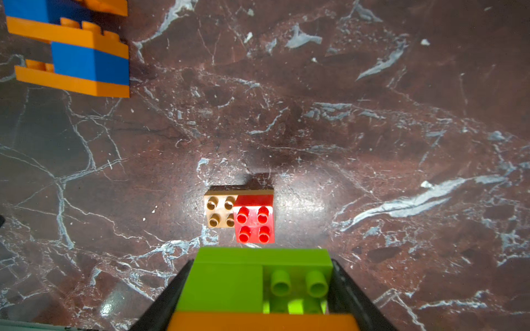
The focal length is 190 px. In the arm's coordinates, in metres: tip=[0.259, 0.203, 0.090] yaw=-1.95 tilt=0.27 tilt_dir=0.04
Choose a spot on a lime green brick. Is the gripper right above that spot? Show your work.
Lime green brick: pixel (221, 287)
Going straight down, the gripper lands at: (261, 268)
Gap right in the image ~ -0.014 m
Gap up in the image ~ 0.007 m (as if seen from straight overhead; perspective puts the point's pixel below the landing spot)
Image right, in the arm's axes = (cos(yaw), sin(yaw)) = (cos(-1.95), sin(-1.95)) = (-0.370, -0.929)
Image up, in the arm's axes = (-sin(yaw), cos(yaw)) = (0.929, -0.370)
Move = gap right * image right + gap up * image up = -0.014 * (-0.370, -0.929) + 0.007 * (0.929, -0.370) = (0.012, 0.010) m
New position = tip + move = (0.259, 0.203) + (0.012, 0.010) = (0.271, 0.213) m
Length of the move = sqrt(0.012**2 + 0.010**2) = 0.016 m
Lined up (within 0.02 m)? 0.016 < 0.02, so yes
